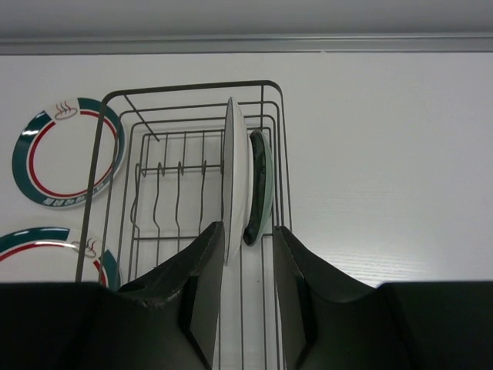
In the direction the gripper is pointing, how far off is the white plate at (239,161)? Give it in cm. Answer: Still 13.5 cm.
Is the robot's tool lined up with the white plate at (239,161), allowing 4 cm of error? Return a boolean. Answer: False
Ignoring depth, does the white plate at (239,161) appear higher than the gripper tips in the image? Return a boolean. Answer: True.
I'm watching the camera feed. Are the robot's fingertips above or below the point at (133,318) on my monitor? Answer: In the image, the robot's fingertips are above the point at (133,318).
